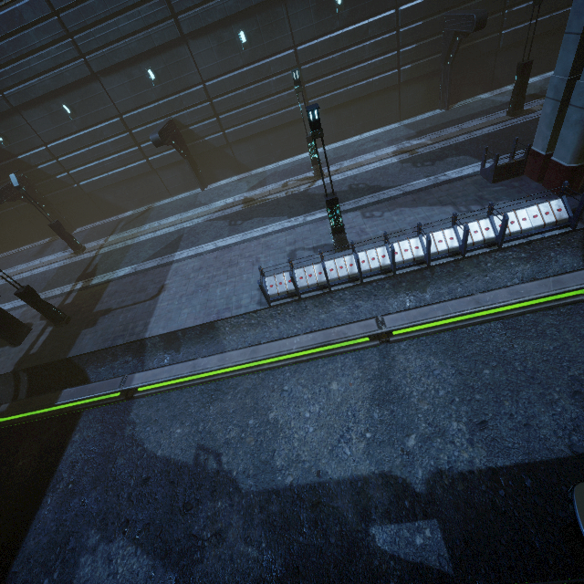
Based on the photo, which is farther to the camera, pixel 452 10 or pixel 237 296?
pixel 452 10

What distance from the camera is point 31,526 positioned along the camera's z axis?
9234 mm

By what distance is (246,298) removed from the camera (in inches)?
477

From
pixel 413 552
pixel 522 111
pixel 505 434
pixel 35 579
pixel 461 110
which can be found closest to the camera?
pixel 413 552

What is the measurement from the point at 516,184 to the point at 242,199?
14.4 metres

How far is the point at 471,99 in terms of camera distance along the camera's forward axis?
19.6 metres

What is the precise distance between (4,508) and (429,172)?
2198 cm

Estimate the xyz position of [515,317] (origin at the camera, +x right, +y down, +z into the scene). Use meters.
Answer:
(7.18, 0.81, 9.40)

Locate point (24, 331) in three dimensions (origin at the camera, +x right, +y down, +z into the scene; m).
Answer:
(-13.75, 2.04, 14.99)

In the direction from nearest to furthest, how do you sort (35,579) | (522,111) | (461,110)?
(35,579) → (522,111) → (461,110)

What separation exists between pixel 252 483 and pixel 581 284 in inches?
445

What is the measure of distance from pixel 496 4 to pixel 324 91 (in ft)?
34.0

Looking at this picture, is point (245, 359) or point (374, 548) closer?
point (374, 548)

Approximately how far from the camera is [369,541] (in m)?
6.71

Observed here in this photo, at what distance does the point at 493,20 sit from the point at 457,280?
17711 mm

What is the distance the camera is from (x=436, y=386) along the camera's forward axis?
8625mm

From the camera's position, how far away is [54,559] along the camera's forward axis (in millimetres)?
8367

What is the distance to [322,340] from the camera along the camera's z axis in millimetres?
10023

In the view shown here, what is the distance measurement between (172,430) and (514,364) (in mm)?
11025

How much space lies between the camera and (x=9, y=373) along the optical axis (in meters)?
13.5

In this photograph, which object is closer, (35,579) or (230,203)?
(35,579)

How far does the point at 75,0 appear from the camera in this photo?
50.7 ft

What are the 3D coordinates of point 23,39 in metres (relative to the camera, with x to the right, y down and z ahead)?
(-15.07, -14.15, 16.38)
